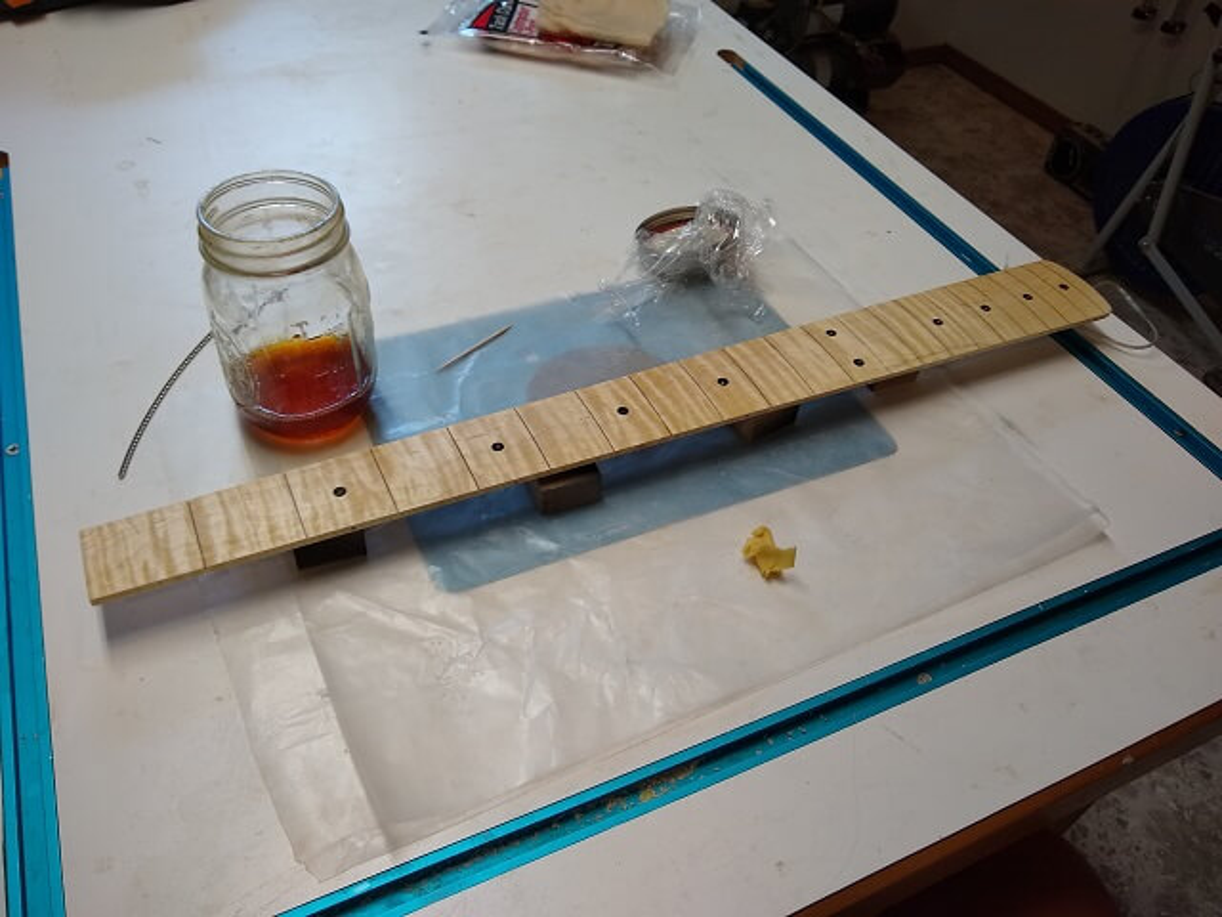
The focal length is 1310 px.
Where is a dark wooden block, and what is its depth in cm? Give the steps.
Position in the image: (568, 490)
Edge pixels: (533, 499), (602, 480)
Size in the image = √((602 - 533)² + (499 - 480)²) = 72 px
Real size ≈ 2.8 cm
Depth = focal length · real size / size in the image = 1310 · 2.8 / 72 = 50.9 cm
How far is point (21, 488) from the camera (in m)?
0.516
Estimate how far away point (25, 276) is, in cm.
60.6
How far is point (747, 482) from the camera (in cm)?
53.5
